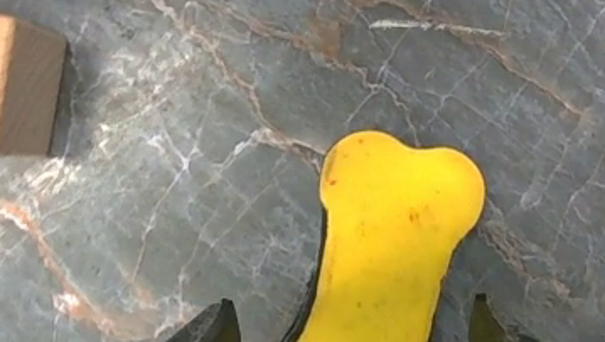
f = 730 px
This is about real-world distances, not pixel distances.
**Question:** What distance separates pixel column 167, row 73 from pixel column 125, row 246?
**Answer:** approx. 4.5 centimetres

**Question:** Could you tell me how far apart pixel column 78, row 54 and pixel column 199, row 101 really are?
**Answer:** approx. 3.2 centimetres

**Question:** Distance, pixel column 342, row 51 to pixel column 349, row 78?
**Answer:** approx. 0.7 centimetres

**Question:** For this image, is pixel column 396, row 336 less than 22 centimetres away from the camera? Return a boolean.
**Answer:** true

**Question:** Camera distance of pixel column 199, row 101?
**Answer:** approx. 18.5 centimetres

